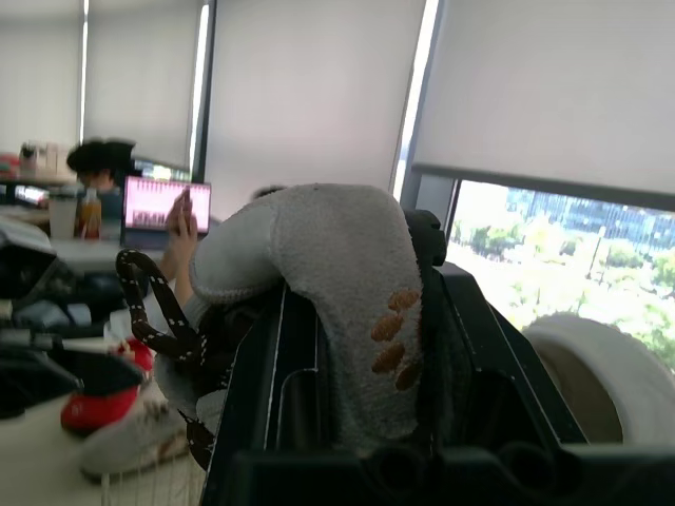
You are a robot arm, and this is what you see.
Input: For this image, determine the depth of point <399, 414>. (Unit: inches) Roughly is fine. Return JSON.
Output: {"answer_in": 3}
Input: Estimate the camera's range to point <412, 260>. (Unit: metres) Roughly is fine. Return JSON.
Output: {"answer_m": 0.07}
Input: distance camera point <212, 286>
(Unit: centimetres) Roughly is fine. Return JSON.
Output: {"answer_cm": 9}
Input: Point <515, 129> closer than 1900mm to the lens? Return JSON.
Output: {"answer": true}
